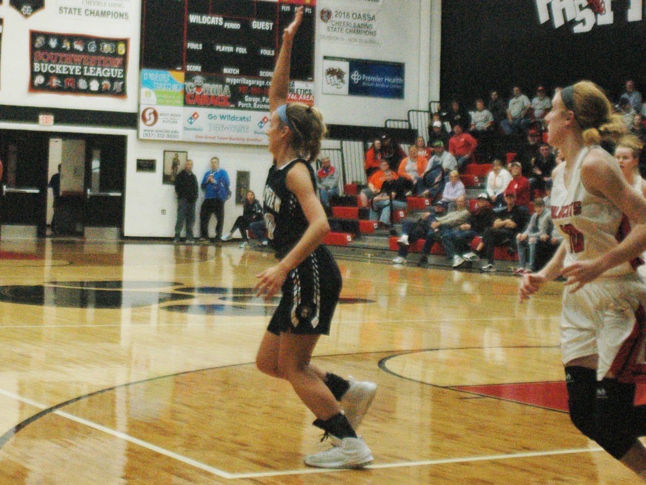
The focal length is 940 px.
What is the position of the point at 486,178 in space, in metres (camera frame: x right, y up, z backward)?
(3.09, 1.21, -17.99)

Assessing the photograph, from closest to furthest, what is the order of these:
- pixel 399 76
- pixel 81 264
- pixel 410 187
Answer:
pixel 81 264 → pixel 410 187 → pixel 399 76

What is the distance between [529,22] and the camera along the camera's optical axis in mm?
20195

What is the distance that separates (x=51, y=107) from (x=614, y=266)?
18.0m

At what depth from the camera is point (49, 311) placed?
27.7 feet

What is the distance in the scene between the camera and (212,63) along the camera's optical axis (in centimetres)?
2069

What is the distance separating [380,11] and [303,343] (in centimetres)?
1942

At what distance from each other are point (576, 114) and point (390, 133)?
18985 mm

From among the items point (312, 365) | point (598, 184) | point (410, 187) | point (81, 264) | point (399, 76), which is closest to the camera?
point (598, 184)

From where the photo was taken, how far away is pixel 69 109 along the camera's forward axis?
64.8 ft

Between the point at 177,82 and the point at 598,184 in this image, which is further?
the point at 177,82

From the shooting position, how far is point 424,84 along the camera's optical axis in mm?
22716

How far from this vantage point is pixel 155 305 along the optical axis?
363 inches

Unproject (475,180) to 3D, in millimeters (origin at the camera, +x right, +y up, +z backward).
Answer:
(2881, 1168, -17951)

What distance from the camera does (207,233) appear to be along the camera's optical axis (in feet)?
69.0

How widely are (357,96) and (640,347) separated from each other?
63.1 feet

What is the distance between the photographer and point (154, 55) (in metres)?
20.2

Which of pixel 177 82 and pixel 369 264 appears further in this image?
pixel 177 82

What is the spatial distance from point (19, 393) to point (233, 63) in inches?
648

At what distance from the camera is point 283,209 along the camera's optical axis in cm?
384

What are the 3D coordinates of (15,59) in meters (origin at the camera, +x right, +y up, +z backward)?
(-6.36, 3.77, -19.19)

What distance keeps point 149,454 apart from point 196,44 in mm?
17524

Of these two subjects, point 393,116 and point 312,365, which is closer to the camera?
point 312,365
